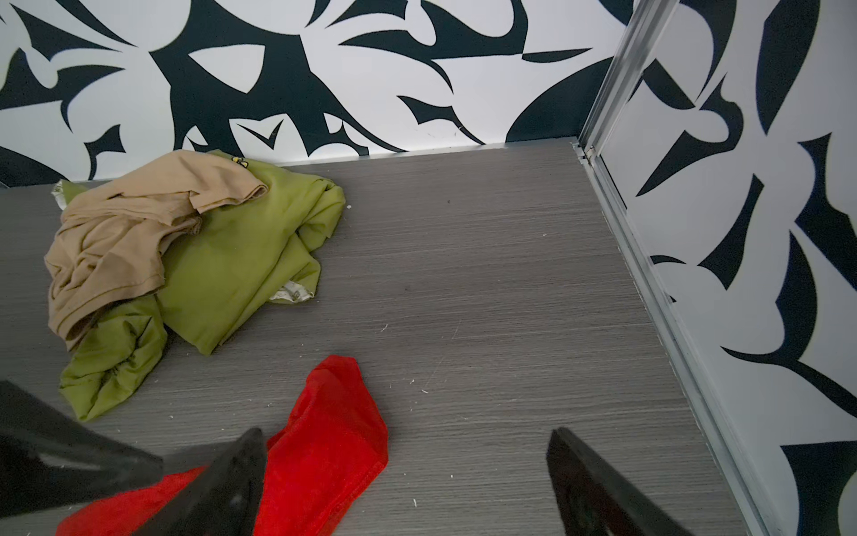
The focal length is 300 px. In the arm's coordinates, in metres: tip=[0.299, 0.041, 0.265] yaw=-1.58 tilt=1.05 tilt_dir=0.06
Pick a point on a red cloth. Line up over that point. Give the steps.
Red cloth: pixel (328, 449)
Where the gripper would land: (435, 468)
Gap right in the image ≈ -0.091 m
Gap up in the image ≈ 0.013 m
Image right, in the arm's axes = (cos(yaw), sin(yaw)) = (cos(-1.58), sin(-1.58)) = (-0.009, -1.000)
Image up, in the arm's axes = (-sin(yaw), cos(yaw)) = (1.000, -0.009)
Move = gap right × image right + gap up × image up = -0.091 × (-0.009, -1.000) + 0.013 × (1.000, -0.009) = (0.014, 0.091) m
Target = tip + move = (0.299, 0.041) + (0.014, 0.091) = (0.313, 0.132) m
Distance to move = √(0.014² + 0.091²) = 0.092 m
Lined up already (within 0.02 m)? 0.092 ≥ 0.02, so no
